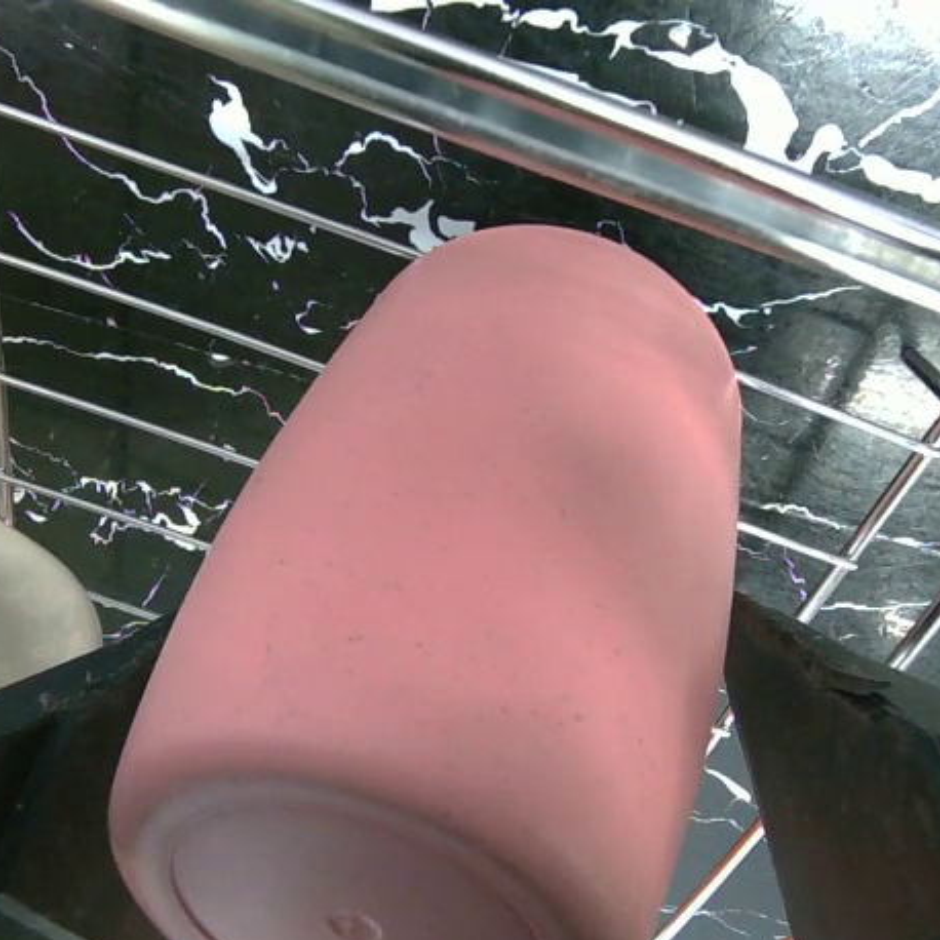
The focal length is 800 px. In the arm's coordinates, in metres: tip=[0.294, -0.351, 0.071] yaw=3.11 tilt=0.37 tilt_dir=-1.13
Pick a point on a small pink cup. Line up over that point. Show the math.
Small pink cup: pixel (411, 768)
Going straight down, the gripper lands at: (533, 459)
Gap right in the picture ≈ 0.007 m, ignoring height (the point only appears left of the landing spot because of the viewpoint)
Gap up in the picture ≈ 0.039 m, ignoring height (the point only appears below the landing spot because of the viewpoint)
Picture right, in the arm's axes = (cos(yaw), sin(yaw)) = (cos(3.11), sin(3.11)) = (-1.000, 0.032)
Picture up, in the arm's axes = (-sin(yaw), cos(yaw)) = (-0.032, -1.000)
Move = gap right · picture right + gap up · picture up = 0.007 · (-1.000, 0.032) + 0.039 · (-0.032, -1.000) = (-0.008, -0.039) m
New position = tip + move = (0.294, -0.351) + (-0.008, -0.039) = (0.286, -0.390) m
Distance to move = √((-0.008)² + (-0.039)²) = 0.040 m
Lined up before the move (within 0.02 m)? 0.040 ≥ 0.02, so no
